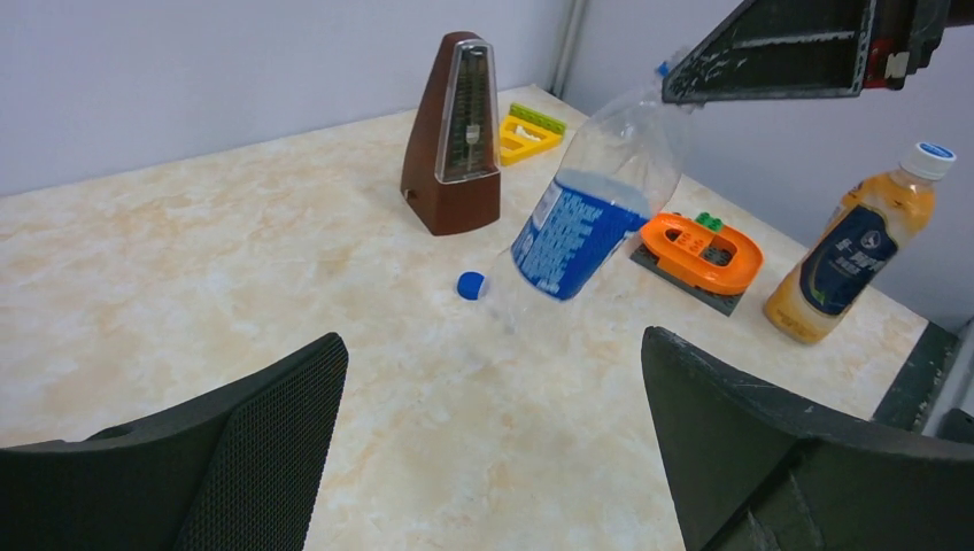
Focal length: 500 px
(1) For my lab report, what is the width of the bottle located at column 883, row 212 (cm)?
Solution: That'd be about 6.3 cm.
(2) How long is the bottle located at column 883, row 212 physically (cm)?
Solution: Somewhere around 21.7 cm.
